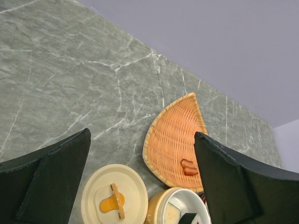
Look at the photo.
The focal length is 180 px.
The gap from the gripper tips to the cream lid at (x=133, y=187) is around 7.9 inches.
The gap from the gripper tips to the woven basket at (x=170, y=135) is around 11.2 inches.
